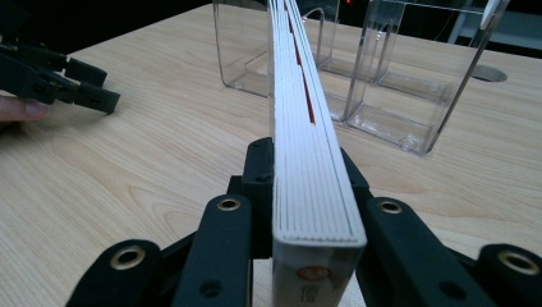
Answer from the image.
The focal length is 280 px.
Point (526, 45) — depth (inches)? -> 52.3 in.
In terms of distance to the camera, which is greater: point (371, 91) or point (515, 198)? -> Point (371, 91).
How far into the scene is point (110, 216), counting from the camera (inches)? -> 8.1 in.
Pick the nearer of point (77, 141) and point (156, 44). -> Point (77, 141).
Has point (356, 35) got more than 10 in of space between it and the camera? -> Yep.
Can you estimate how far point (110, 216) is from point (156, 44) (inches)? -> 13.5 in.
